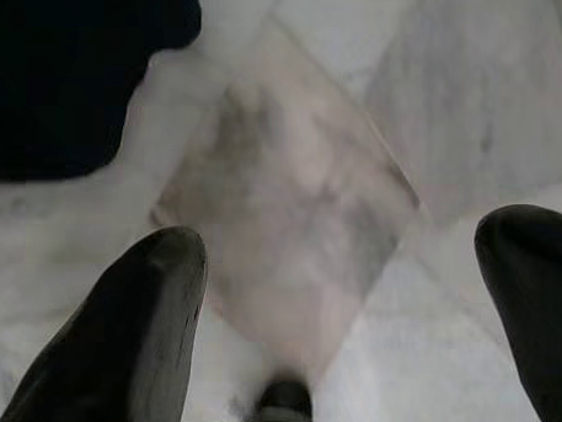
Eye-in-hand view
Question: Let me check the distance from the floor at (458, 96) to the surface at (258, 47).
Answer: ~26.9 cm.

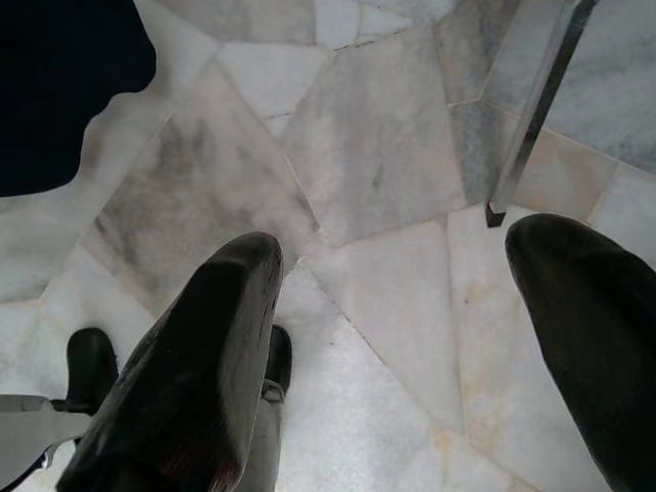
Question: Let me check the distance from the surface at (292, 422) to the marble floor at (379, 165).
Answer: ~41.2 cm.

